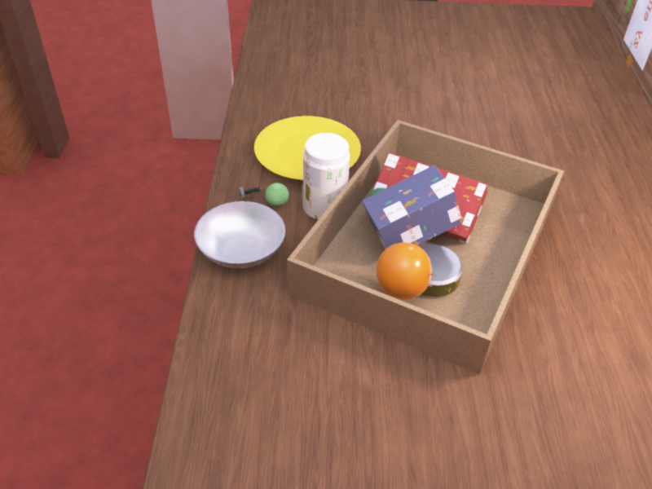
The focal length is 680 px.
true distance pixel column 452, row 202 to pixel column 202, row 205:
159.7 cm
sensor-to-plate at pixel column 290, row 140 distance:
129.0 cm
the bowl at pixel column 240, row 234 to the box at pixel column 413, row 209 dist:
29.1 cm
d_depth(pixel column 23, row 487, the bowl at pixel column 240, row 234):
59.2 cm
